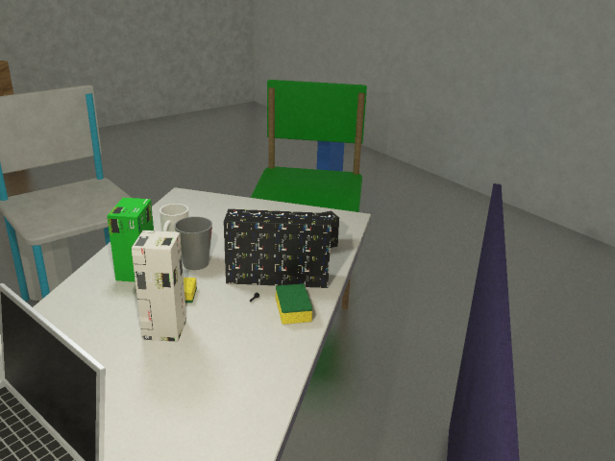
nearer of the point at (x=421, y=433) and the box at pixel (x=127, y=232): box at pixel (x=127, y=232)
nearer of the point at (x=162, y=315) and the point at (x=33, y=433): point at (x=33, y=433)
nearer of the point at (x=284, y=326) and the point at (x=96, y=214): point at (x=284, y=326)
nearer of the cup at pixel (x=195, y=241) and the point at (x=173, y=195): cup at pixel (x=195, y=241)
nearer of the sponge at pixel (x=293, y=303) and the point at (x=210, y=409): point at (x=210, y=409)
